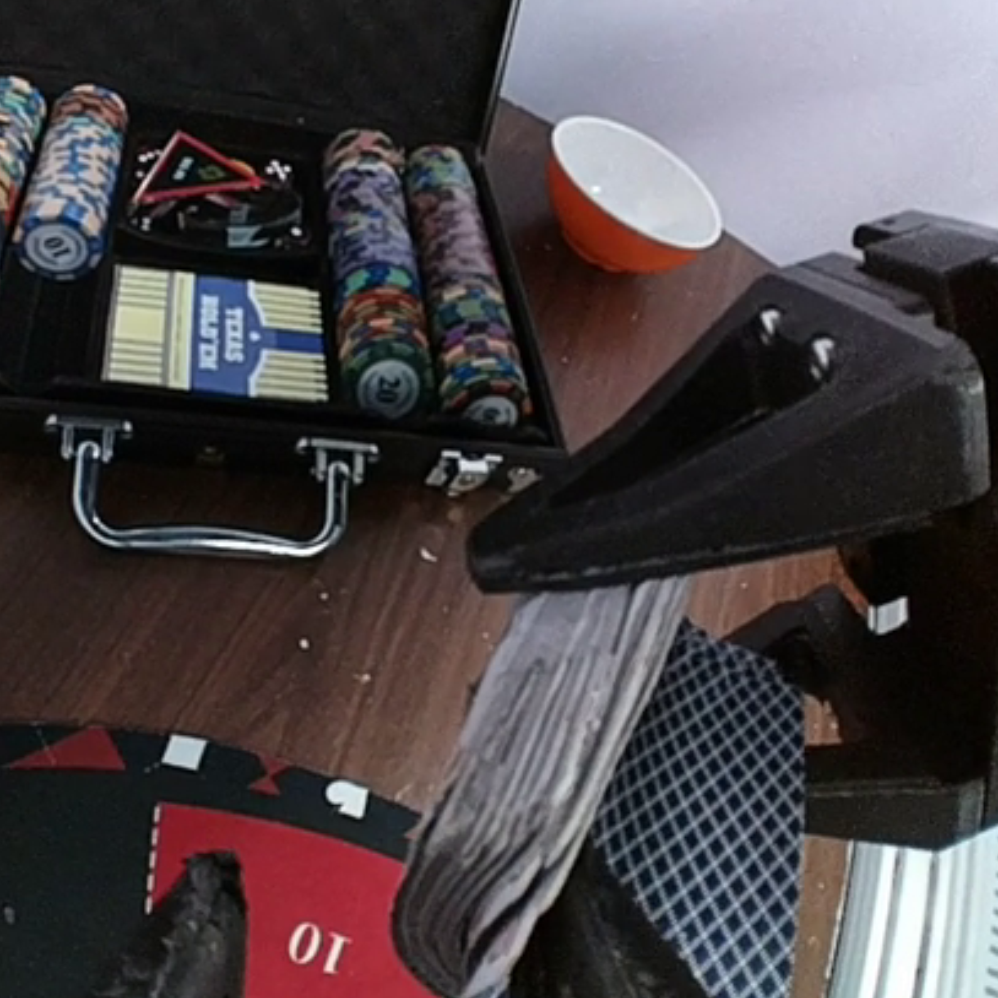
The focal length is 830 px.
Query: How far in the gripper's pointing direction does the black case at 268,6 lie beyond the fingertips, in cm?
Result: 39.7 cm.
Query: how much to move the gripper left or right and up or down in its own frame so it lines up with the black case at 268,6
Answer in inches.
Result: 2.8 in to the left, then 5.8 in up.
